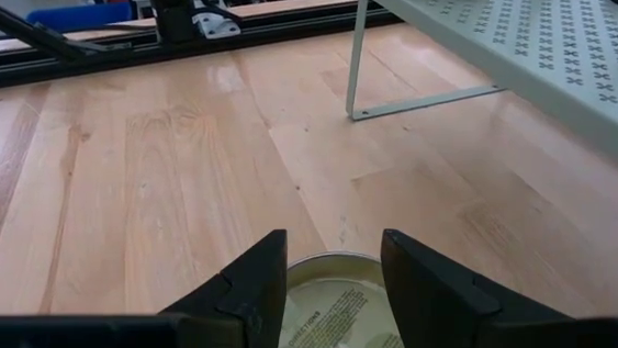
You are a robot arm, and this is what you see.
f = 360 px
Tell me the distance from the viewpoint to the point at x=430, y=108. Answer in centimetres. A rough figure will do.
I'd estimate 39 cm.
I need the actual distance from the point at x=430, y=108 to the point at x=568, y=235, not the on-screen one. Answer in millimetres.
Straight line: 183 mm.
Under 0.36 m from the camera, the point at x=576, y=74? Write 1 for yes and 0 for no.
1
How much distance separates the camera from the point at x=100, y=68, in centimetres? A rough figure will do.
I'd say 46 cm.
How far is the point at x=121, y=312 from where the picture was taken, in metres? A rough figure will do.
The point at x=121, y=312 sits about 0.22 m away.
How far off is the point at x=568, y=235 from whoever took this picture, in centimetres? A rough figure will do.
The depth is 26 cm.
